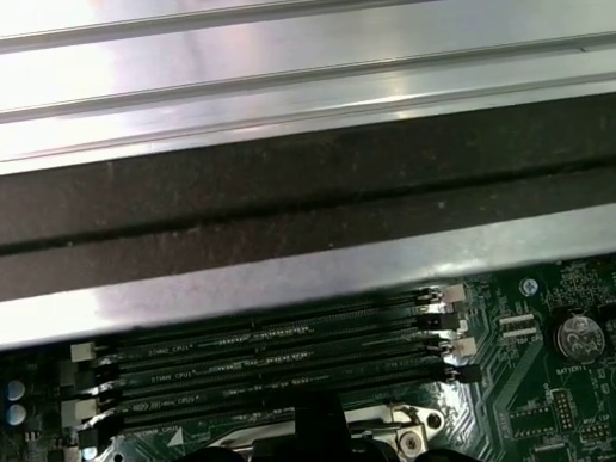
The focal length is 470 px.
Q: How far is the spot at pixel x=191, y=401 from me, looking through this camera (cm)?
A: Somewhere near 18.7 cm.
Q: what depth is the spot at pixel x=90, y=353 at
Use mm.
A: The spot at pixel x=90, y=353 sits about 171 mm away.
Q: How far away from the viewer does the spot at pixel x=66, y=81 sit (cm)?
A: I'd say 22.8 cm.
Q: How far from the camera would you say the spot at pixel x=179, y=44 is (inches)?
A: It's roughly 9.3 in from the lens.
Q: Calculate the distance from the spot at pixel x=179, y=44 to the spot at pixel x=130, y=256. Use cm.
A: roughly 21.5 cm
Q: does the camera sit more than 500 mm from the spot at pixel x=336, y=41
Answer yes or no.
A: No
